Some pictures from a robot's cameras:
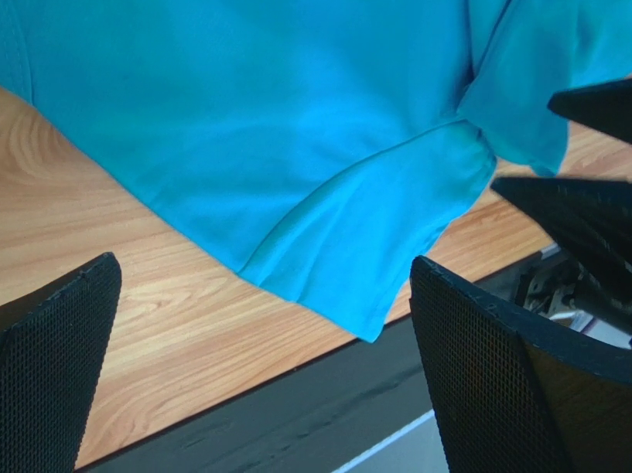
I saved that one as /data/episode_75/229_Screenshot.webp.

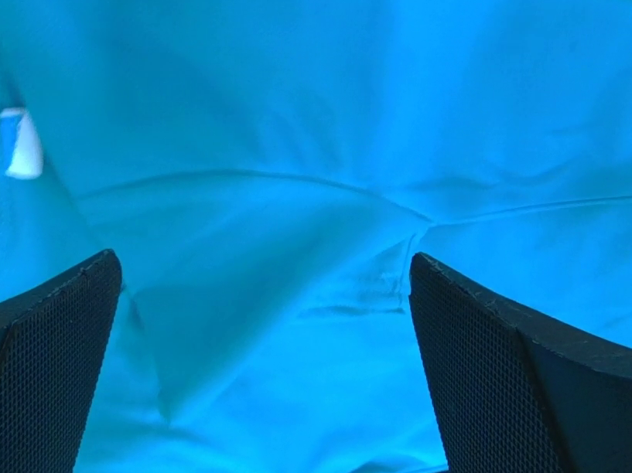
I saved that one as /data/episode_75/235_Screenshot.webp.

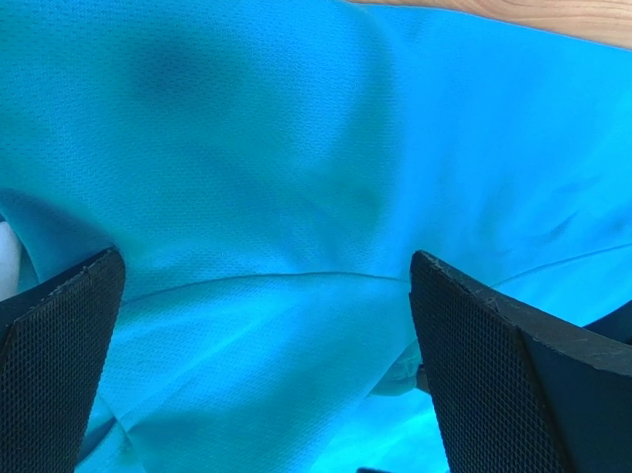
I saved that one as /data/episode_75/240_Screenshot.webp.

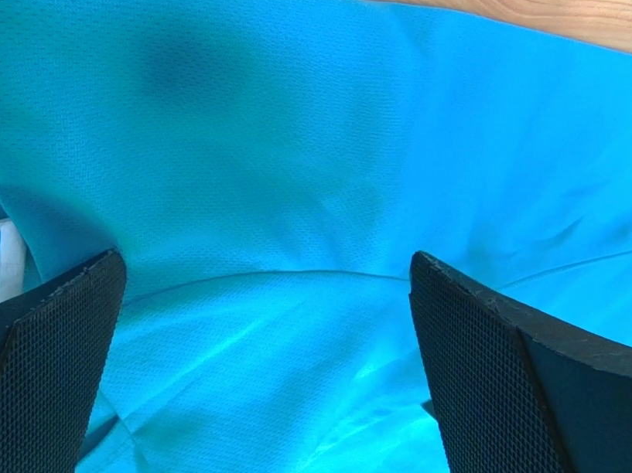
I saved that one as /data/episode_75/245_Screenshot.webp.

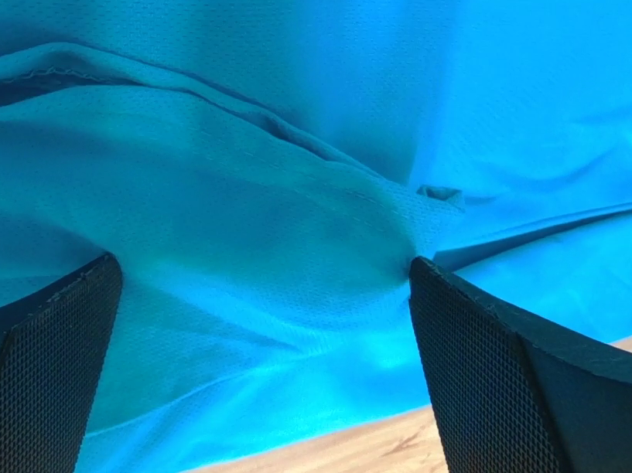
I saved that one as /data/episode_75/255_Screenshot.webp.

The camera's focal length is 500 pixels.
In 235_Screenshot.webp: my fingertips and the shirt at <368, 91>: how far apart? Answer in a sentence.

The distance from the fingertips to the shirt at <368, 91> is 4.6 inches.

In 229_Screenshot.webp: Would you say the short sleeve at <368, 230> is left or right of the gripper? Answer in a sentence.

To line up with the short sleeve at <368, 230>, the gripper must shift right.

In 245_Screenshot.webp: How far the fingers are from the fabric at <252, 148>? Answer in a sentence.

Distance from the claw tips to the fabric at <252, 148> is estimated at 1.4 inches.

